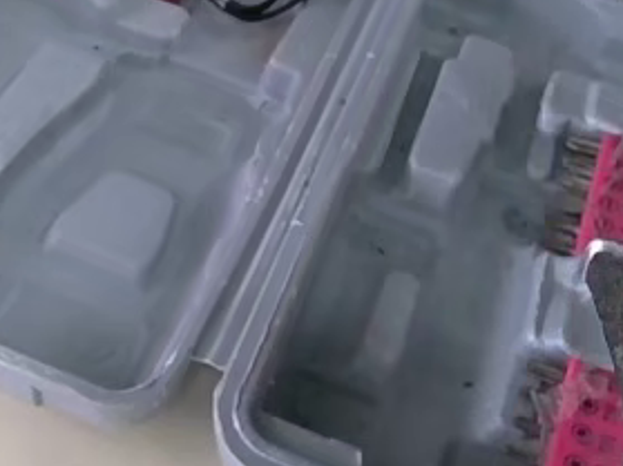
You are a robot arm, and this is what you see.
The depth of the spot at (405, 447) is 8.0 in.
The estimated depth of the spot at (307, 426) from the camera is 7.7 in.
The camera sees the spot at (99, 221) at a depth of 8.6 in.
